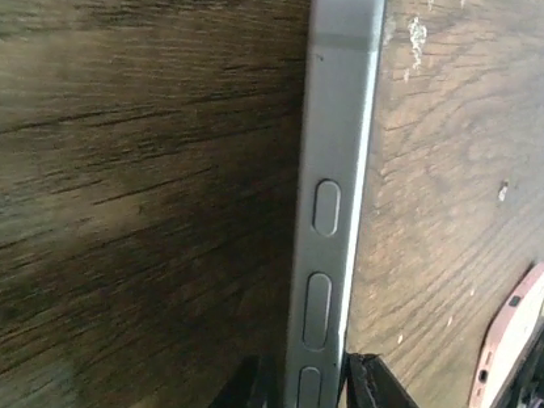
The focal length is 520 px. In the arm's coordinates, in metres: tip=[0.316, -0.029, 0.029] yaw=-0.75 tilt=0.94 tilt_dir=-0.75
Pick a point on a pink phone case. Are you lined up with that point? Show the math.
Pink phone case: pixel (511, 327)
Going straight down, the gripper lands at: (223, 339)
Gap right in the picture ≈ 0.270 m
Gap up in the picture ≈ -0.171 m (as if seen from straight overhead; perspective puts the point's pixel above the landing spot)
Picture right, in the arm's axes = (cos(yaw), sin(yaw)) = (cos(-0.75), sin(-0.75)) = (0.732, -0.682)
Picture up, in the arm's axes = (-sin(yaw), cos(yaw)) = (0.682, 0.732)
Move = gap right × picture right + gap up × picture up = 0.270 × (0.732, -0.682) + (-0.171) × (0.682, 0.732) = (0.081, -0.309) m
Goal = tip + move = (0.316, -0.029) + (0.081, -0.309) = (0.397, -0.338) m
Distance to move = √(0.081² + (-0.309)²) = 0.319 m
Lined up (within 0.02 m)? 0.319 ≥ 0.02, so no
